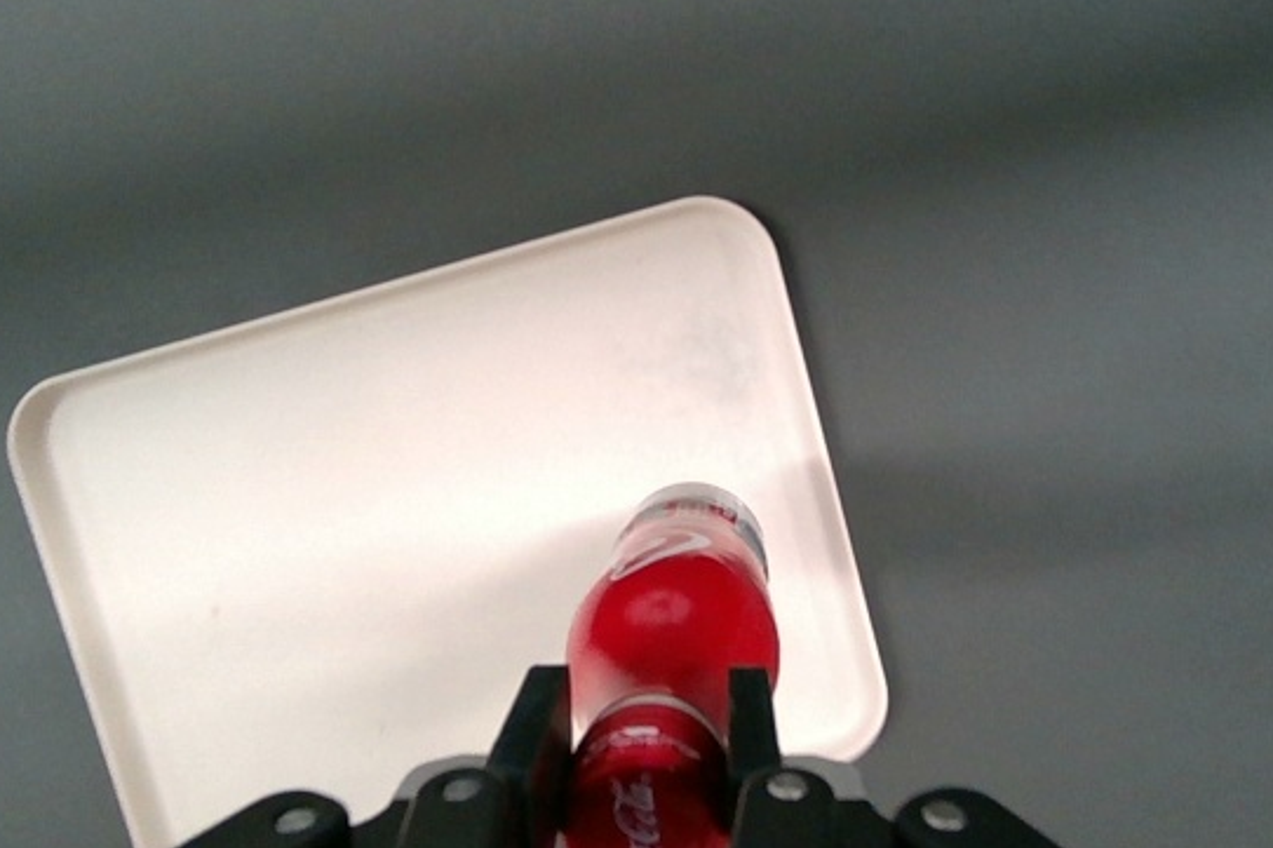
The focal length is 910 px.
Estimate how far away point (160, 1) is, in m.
0.41
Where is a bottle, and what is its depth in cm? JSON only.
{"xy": [677, 616], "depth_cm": 18.3}
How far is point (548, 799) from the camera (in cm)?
13.3
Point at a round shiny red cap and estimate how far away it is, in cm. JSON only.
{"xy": [647, 830], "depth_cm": 12.9}
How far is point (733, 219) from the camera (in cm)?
39.9
